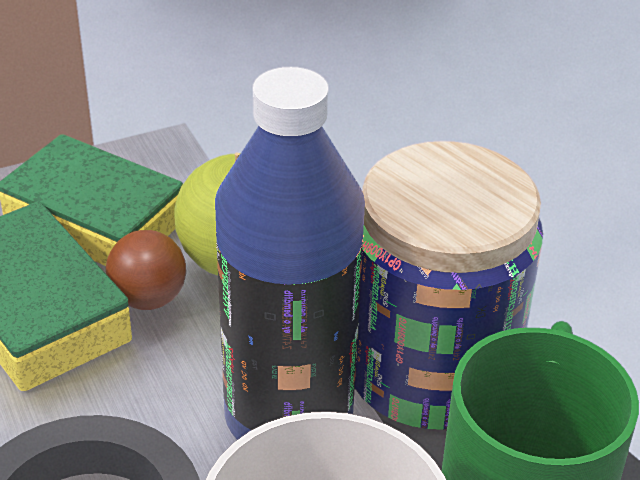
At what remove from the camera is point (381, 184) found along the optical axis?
1.874 ft

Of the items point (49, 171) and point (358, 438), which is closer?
point (358, 438)

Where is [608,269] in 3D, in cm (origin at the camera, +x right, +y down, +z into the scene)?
(43.3, 4.4, 187.5)

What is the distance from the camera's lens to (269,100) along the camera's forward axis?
0.493 metres

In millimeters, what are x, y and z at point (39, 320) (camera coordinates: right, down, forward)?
(-140, 40, 625)

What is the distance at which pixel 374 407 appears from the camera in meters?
0.617

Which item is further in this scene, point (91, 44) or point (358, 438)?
point (91, 44)

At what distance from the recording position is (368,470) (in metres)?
0.485

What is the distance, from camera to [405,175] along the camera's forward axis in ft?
1.892

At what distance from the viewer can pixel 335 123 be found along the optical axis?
214.6cm

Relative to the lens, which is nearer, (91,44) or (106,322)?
(106,322)

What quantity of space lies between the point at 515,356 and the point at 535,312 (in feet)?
4.229

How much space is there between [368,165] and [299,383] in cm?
150.6

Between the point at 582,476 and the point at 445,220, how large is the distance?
5.19 inches

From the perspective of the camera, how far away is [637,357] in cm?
173.6

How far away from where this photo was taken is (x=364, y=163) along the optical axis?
6.765 feet

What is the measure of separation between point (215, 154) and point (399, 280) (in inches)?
60.65

